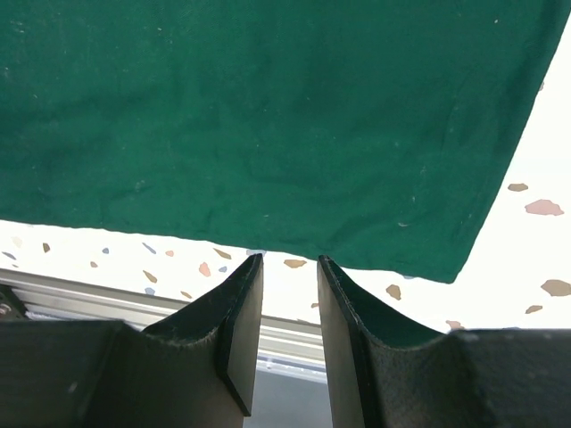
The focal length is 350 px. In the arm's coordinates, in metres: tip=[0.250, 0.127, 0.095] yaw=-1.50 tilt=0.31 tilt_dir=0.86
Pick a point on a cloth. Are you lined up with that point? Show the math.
Cloth: at (350, 131)
Where the gripper would land: (321, 166)
Offset right in the image ≈ 0.015 m
Offset up in the image ≈ 0.025 m
Image right, in the arm's axes = (cos(yaw), sin(yaw)) = (cos(-1.50), sin(-1.50)) = (0.071, -0.997)
Image up, in the arm's axes = (-sin(yaw), cos(yaw)) = (0.997, 0.071)
Move = offset right × image right + offset up × image up = 0.015 × (0.071, -0.997) + 0.025 × (0.997, 0.071) = (0.026, -0.013) m
Goal = tip + move = (0.250, 0.127) + (0.026, -0.013) = (0.276, 0.114) m
Distance to move = √(0.026² + (-0.013)²) = 0.029 m
Lined up (within 0.02 m)? 0.029 ≥ 0.02, so no
